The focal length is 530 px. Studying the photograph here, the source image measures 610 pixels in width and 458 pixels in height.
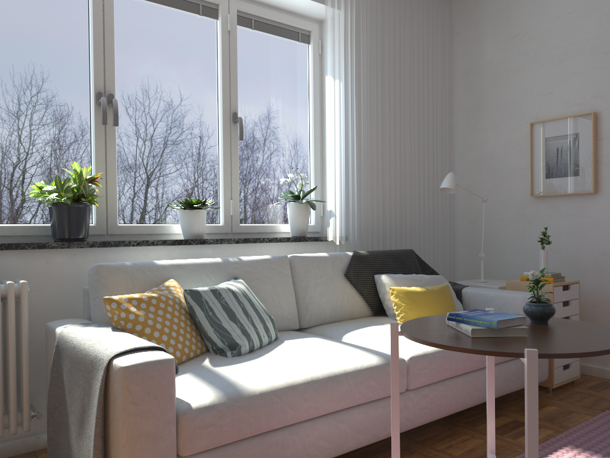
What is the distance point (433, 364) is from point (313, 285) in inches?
32.2

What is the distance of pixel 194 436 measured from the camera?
5.34 ft

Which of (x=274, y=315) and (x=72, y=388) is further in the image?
(x=274, y=315)

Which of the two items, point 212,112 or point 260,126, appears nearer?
point 212,112

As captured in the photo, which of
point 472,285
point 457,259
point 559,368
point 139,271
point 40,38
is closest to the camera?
point 139,271

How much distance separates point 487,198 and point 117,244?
250cm

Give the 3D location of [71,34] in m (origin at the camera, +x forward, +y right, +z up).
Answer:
(2.72, -1.20, 1.05)

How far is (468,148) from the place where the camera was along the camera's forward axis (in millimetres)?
4196

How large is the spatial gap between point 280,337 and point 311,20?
2.30 meters

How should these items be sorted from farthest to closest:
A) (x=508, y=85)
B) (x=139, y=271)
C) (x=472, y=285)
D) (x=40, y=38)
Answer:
(x=508, y=85)
(x=472, y=285)
(x=40, y=38)
(x=139, y=271)

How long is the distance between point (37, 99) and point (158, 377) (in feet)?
5.82

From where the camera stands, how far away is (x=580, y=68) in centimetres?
351

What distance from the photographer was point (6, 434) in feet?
7.61

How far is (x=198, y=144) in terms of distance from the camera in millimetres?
3172

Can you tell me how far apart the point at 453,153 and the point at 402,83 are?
830 millimetres

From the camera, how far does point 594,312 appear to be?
11.4ft

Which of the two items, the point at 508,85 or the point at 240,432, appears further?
the point at 508,85

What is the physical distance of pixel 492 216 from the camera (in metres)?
4.04

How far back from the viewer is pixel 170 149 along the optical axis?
3.06 meters

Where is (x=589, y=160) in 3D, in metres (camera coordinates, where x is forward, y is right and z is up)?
(3.43, 1.85, 0.51)

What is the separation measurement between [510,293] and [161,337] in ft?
6.64

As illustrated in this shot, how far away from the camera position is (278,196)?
11.6 ft

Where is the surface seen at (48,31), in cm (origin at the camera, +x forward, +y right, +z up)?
(266, -129, 104)
